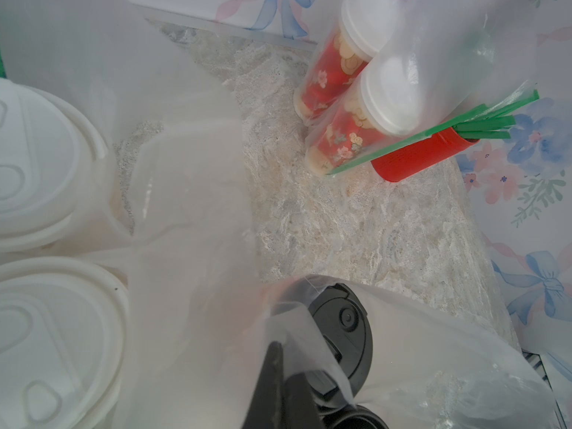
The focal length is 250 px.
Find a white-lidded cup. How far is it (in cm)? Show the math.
Position in the image: (21, 150)
Edge pixels: (25, 86), (25, 249)
Size in pixels = 249 - 86 = 163 px
True size ≈ 8.1 cm
Distance from the camera = focal length × true size / size in pixels = 250 × 8.1 / 163 = 12.4 cm
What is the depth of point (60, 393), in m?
0.114
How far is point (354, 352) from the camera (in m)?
0.181
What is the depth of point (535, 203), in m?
0.556
